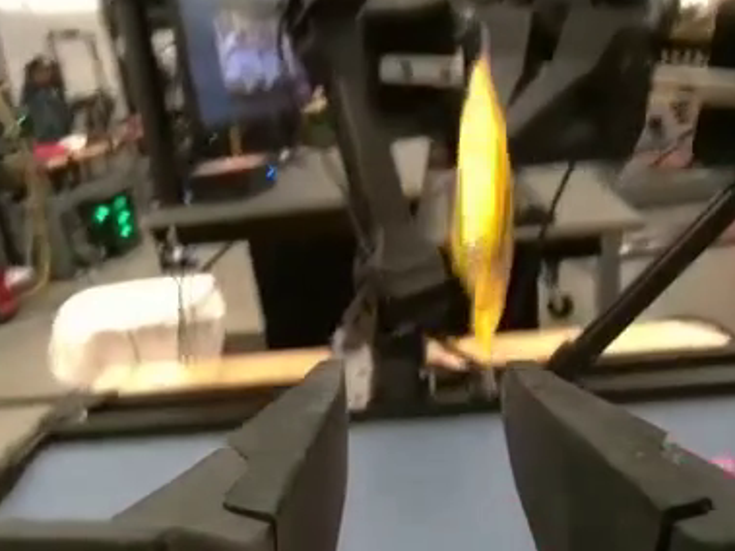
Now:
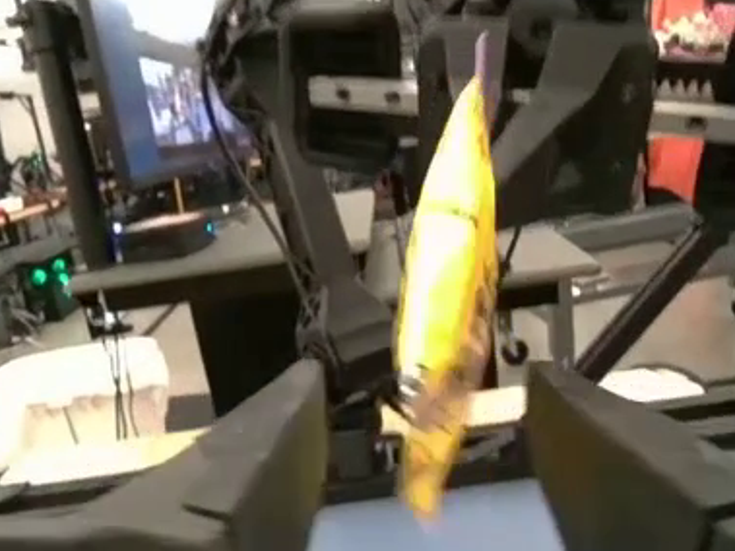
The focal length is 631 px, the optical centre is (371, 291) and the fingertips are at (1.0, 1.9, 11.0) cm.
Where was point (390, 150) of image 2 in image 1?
[444, 113]
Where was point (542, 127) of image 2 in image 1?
[550, 93]
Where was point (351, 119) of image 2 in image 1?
[412, 89]
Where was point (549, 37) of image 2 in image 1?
[564, 21]
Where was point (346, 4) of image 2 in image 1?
out of view
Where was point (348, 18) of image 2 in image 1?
[412, 11]
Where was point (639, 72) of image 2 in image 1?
[635, 47]
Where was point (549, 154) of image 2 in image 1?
[557, 115]
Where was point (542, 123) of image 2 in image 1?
[551, 89]
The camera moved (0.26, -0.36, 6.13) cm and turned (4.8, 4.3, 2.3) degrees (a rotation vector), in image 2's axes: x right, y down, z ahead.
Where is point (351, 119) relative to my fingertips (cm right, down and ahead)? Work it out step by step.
Same point in image 1: (412, 89)
Lens distortion: small
With the camera's turn undone = (412, 89) rotated by (-4.8, -4.3, -2.3) degrees = (357, 146)
Disparity in y = 146 - 119 = 27 px
Pixels from centre = 146 - 291 = -145 px
Depth = (focal length * move down - pixels from centre * move ahead) / disparity = (631 * (-0.36) - (-145) * 6.13) / 27 = (-227.16 - (-888.85)) / 27 = 661.69 / 27 = 24.5 cm
Right of the camera = (x - centre x) * depth / focal length = (351 - 371) * 24.5 / 631 = -0.8 cm
Down from the camera = (y - centre y) * depth / focal length = (119 - 291) * 24.5 / 631 = -6.7 cm
Offset = (right, down, depth) - fingertips = (-0.8, -6.7, 24.5) - (1.0, 1.9, 11.0) = (-1.8, -8.6, 13.5) cm
Between the fingers? no
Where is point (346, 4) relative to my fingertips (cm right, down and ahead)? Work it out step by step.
Same point in image 1: out of view, so can't triangulate
Estimated depth ~ 22.1 cm
Right of the camera = (x - centre x) * depth / focal length = (346 - 371) * 22.1 / 631 = -0.9 cm
Down from the camera = (y - centre y) * depth / focal length = (4 - 291) * 22.1 / 631 = -10.1 cm
Offset = (right, down, depth) - fingertips = (-0.9, -10.1, 22.1) - (1.0, 1.9, 11.0) = (-1.9, -12.0, 11.1) cm
Between the fingers? no
